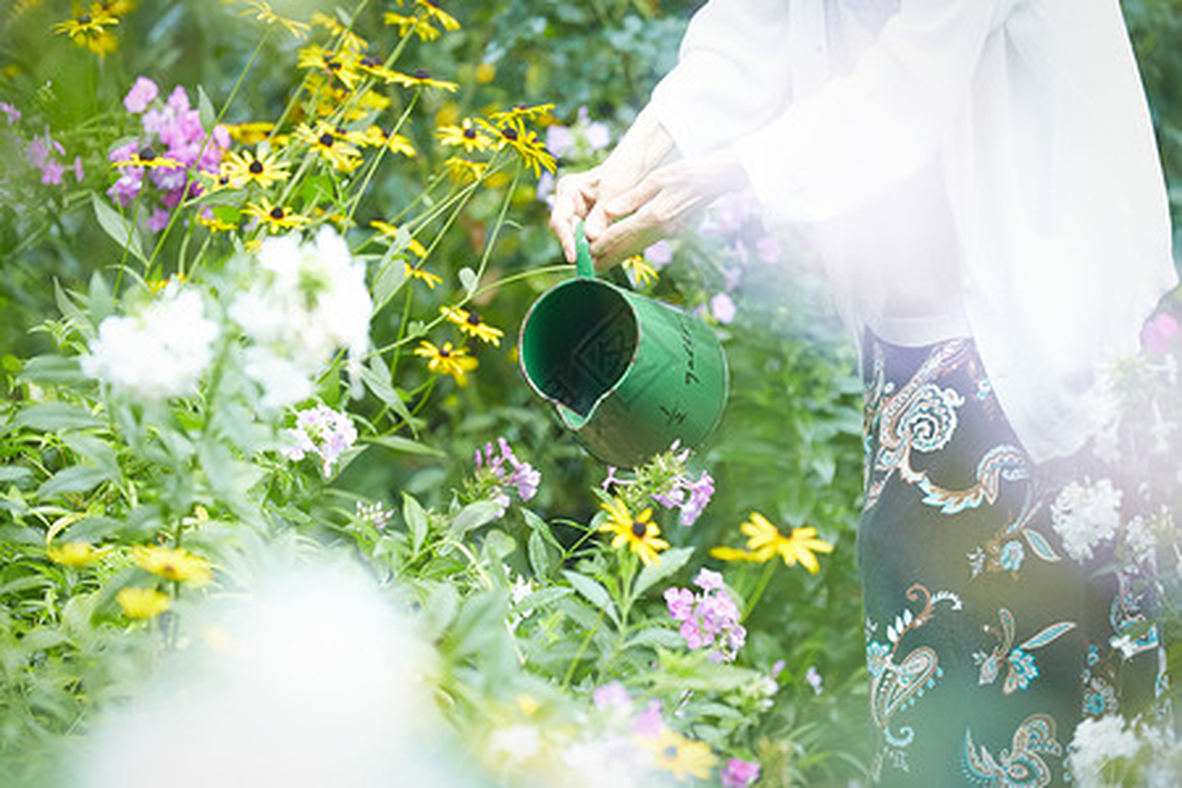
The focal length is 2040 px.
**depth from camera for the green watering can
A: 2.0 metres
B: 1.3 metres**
A

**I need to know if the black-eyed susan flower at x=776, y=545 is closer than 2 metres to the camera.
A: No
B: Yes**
B

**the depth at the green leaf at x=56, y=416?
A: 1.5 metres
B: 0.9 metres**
A

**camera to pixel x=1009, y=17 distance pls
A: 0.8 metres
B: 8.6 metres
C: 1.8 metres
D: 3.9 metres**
C

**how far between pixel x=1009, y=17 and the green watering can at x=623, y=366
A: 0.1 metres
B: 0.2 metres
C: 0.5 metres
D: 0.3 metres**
C

